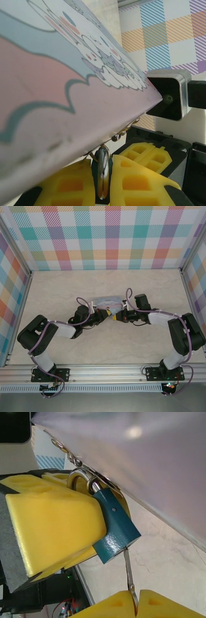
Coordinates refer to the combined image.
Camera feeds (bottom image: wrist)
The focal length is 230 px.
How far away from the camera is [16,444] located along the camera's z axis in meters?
0.15

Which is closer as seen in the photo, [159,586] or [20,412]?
[20,412]

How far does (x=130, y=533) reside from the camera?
8.6 cm

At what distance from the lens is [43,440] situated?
26.25 inches

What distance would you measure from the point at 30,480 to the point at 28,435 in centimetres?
5.2

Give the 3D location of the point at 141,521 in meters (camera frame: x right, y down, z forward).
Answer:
(0.046, 0.008, 0.263)

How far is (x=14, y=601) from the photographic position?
427mm

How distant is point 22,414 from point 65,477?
5.4 centimetres

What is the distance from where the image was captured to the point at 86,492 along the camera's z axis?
0.10 metres

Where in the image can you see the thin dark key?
[130,575]

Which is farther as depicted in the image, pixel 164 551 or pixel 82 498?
pixel 164 551

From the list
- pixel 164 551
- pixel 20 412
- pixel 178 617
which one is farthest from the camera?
pixel 164 551

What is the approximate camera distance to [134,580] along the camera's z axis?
0.28 metres

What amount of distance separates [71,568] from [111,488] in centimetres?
46.0

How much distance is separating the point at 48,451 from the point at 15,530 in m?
0.63

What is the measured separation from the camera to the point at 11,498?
9.2cm

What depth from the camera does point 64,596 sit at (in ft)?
1.58

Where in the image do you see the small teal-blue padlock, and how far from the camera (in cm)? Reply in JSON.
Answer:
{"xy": [114, 529], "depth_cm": 8.7}

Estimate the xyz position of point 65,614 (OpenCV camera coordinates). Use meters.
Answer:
(-0.083, 0.223, 0.513)
